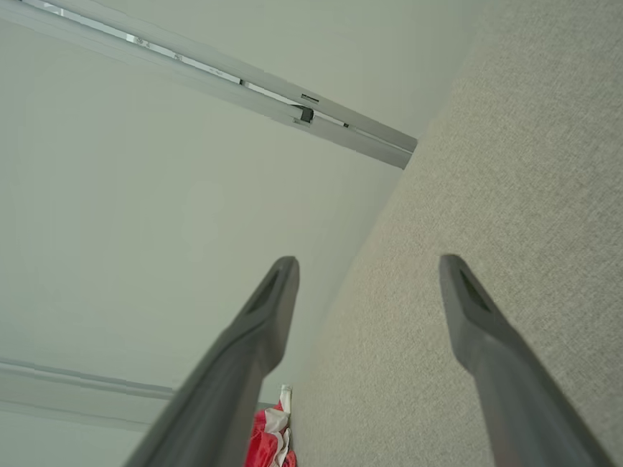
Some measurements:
From the camera, how far is the jersey at column 270, row 455? No need to be exact. Answer: 50 centimeters
How far apart are point column 35, row 397 and point column 34, row 167 in real space, point to point? No need to be exact. Answer: 87 centimeters
I want to know how far point column 204, row 67 is from the camera. No need to be exact. Answer: 69 centimeters
Depth reading at point column 34, row 167? No need to be exact. Answer: 80 centimeters
Give me the range from the camera to point column 621, row 72. No need to be exact. Answer: 16 centimeters
